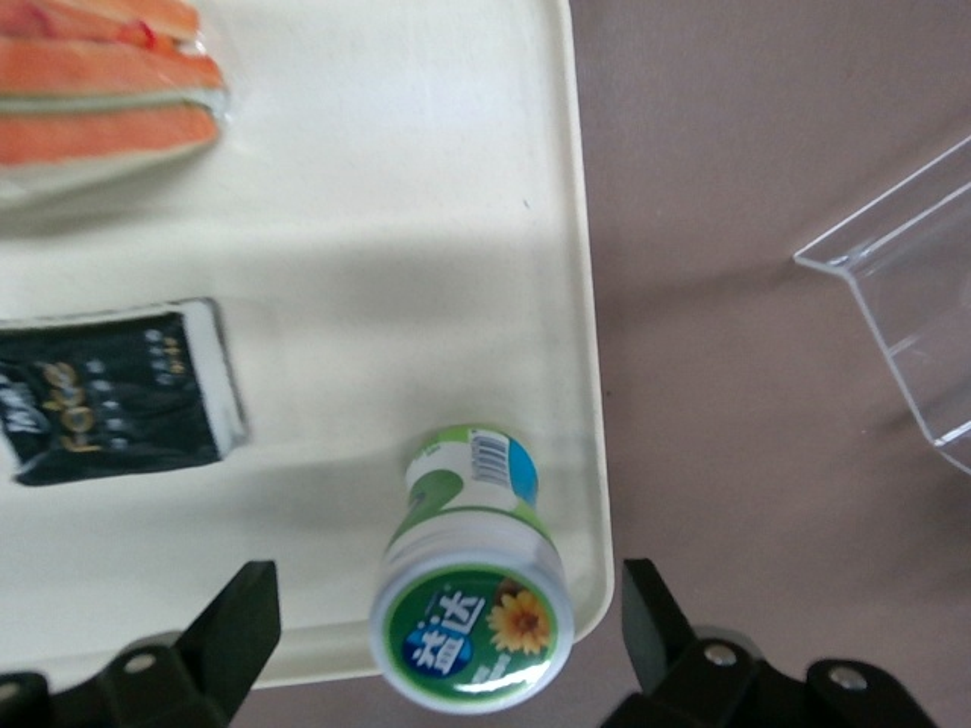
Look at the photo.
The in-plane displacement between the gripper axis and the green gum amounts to 0.005 m to the right and 0.000 m down.
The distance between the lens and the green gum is 0.146 m.
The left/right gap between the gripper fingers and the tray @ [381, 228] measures 0.029 m to the left.
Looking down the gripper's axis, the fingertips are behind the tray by 0.059 m.
